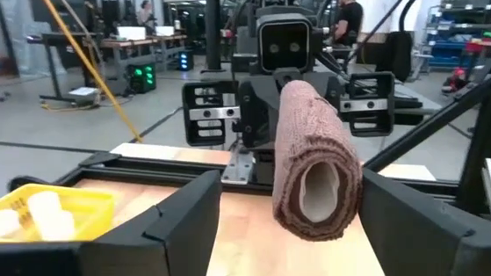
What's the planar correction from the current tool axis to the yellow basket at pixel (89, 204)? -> left: 269 mm / down: 197 mm
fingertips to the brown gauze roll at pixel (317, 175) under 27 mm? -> yep
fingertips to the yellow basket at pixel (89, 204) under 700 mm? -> yep
